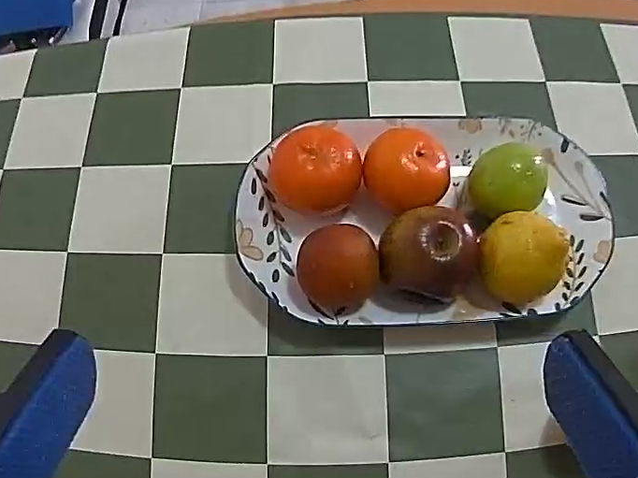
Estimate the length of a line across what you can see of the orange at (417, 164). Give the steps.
True size ≈ 6.0 cm
Edges: (364, 178), (448, 157)
Apparent size = sqrt((448 - 364)^2 + (178 - 157)^2) = 87 px
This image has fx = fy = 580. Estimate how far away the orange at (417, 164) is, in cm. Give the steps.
Depth = focal length * true size / apparent size = 580 * 6.0 / 87 = 40.0 cm
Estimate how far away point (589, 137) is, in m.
0.45
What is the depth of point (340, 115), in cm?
46.9
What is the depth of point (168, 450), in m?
0.35
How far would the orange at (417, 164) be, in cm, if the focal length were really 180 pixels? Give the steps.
Depth = focal length * true size / apparent size = 180 * 6.0 / 87 = 12.4 cm
